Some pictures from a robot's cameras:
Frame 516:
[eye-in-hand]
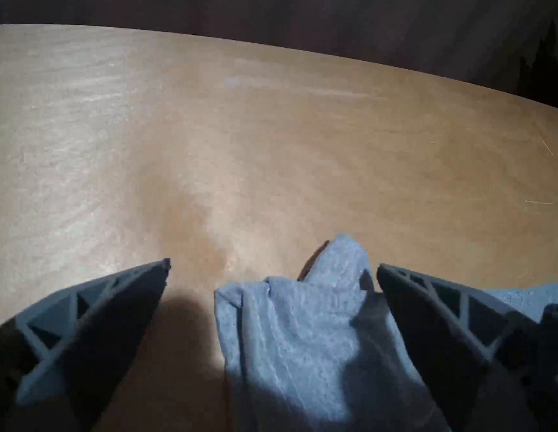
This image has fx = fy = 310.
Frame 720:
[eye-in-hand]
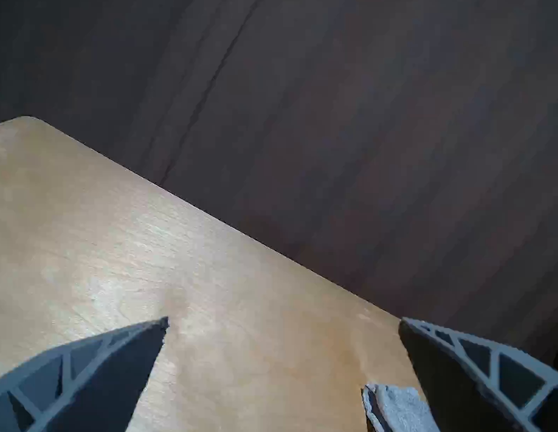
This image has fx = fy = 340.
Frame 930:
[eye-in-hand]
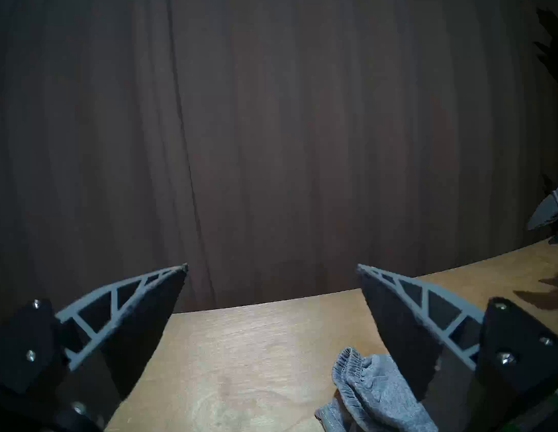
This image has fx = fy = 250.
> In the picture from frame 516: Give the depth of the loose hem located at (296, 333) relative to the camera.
0.114m
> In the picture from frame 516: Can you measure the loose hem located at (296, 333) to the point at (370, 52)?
0.982m
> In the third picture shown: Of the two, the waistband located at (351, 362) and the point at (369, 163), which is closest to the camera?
the waistband located at (351, 362)
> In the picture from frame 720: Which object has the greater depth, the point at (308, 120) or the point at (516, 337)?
the point at (516, 337)
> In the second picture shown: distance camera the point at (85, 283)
0.249m
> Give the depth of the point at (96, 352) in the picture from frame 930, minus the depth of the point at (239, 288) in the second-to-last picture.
-0.294m
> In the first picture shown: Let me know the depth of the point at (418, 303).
0.088m
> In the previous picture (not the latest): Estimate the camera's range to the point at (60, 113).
0.905m
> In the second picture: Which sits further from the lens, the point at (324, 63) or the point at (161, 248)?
the point at (324, 63)
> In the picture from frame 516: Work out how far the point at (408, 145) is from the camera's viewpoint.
0.219m
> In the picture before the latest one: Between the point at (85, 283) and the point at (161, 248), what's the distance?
0.090m
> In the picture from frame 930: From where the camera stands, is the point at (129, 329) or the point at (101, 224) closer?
the point at (129, 329)
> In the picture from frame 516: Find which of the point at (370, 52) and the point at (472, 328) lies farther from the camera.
the point at (370, 52)
